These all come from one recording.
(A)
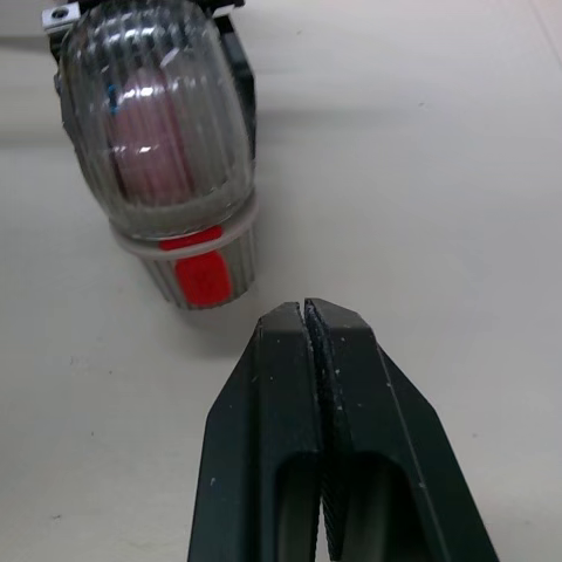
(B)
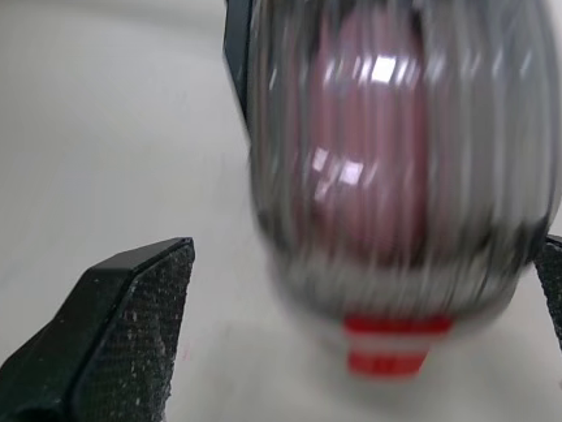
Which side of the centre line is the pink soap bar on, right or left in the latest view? Right
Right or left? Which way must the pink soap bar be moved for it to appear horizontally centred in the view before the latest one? Right
